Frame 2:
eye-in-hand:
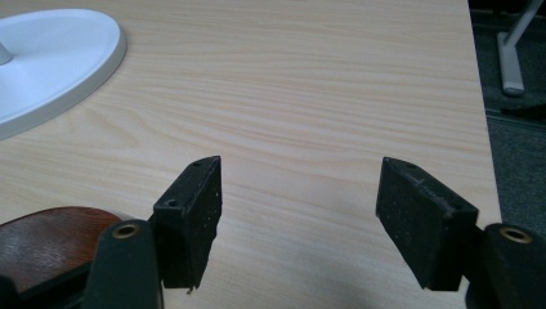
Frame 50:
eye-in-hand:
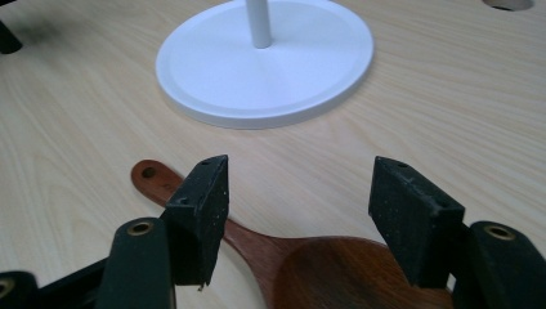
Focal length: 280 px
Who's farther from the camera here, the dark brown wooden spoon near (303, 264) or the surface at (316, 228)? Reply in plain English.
Of the two, the dark brown wooden spoon near (303, 264) and the surface at (316, 228), the farther is the surface at (316, 228).

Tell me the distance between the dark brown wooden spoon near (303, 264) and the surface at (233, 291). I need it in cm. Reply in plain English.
Going straight from the dark brown wooden spoon near (303, 264) to the surface at (233, 291) covers 4.1cm.

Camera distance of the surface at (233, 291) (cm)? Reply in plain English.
The estimated depth of the surface at (233, 291) from the camera is 15.3cm.

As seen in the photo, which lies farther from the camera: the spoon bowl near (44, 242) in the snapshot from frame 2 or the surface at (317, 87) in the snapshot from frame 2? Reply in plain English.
Comparing how far the spoon bowl near (44, 242) in the snapshot from frame 2 and the surface at (317, 87) in the snapshot from frame 2 are from the camera, the farther is the surface at (317, 87) in the snapshot from frame 2.

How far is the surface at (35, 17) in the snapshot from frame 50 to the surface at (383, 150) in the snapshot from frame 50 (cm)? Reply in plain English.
The distance from the surface at (35, 17) in the snapshot from frame 50 to the surface at (383, 150) in the snapshot from frame 50 is 48.6cm.

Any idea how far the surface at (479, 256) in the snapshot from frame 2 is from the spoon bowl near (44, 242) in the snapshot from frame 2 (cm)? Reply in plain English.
The distance separating the surface at (479, 256) in the snapshot from frame 2 and the spoon bowl near (44, 242) in the snapshot from frame 2 is roughly 17.9cm.

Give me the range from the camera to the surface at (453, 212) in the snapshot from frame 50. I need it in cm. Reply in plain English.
The picture puts the surface at (453, 212) in the snapshot from frame 50 at a depth of 6.7cm.

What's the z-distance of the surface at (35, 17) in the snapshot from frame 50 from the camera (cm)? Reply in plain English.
The surface at (35, 17) in the snapshot from frame 50 is at a depth of 38.6cm.

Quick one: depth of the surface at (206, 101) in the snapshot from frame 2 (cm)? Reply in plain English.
The z-distance from the camera to the surface at (206, 101) in the snapshot from frame 2 is 21.7cm.

